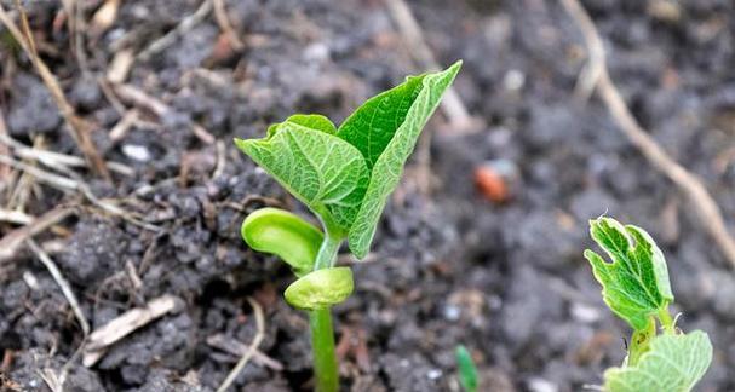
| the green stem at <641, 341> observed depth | 27cm. |
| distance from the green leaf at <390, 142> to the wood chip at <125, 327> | 9cm. |
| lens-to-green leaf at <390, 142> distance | 25cm. |
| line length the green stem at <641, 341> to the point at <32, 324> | 13cm. |
